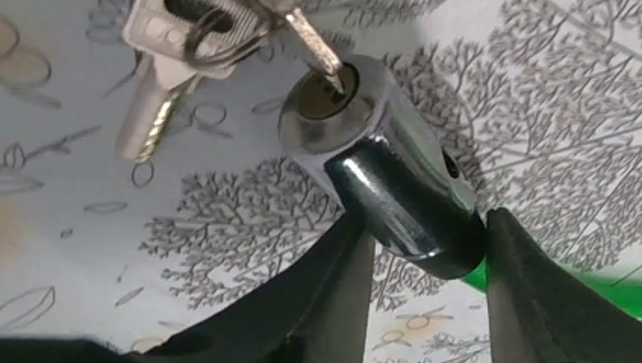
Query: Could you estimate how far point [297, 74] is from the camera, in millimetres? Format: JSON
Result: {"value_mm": 119}
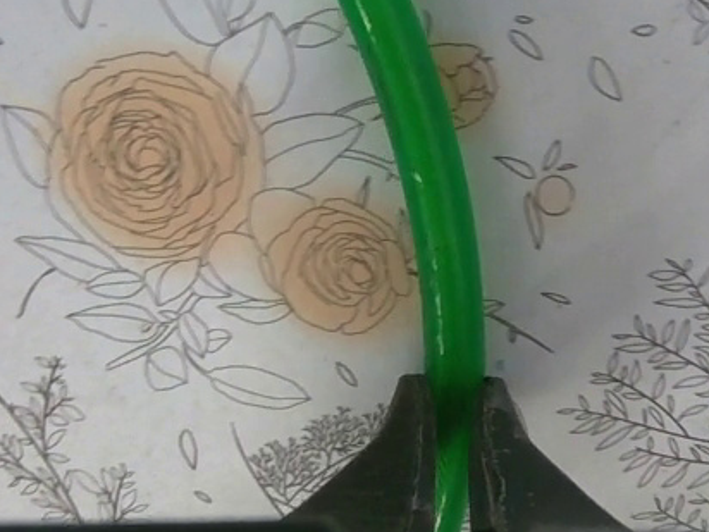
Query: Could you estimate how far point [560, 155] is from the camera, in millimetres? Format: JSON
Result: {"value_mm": 140}
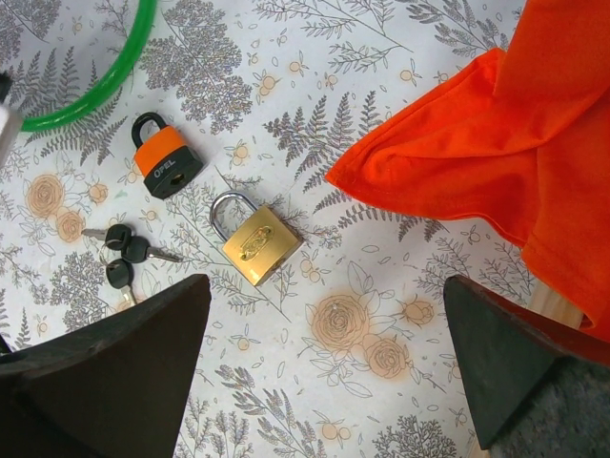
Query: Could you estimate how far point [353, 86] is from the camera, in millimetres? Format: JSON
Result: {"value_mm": 315}
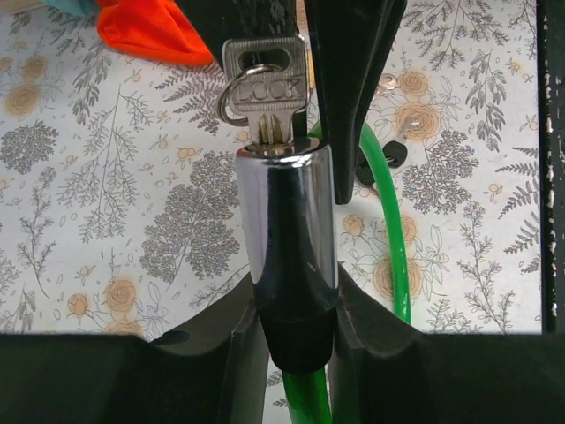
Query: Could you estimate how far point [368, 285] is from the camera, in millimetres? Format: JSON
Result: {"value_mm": 310}
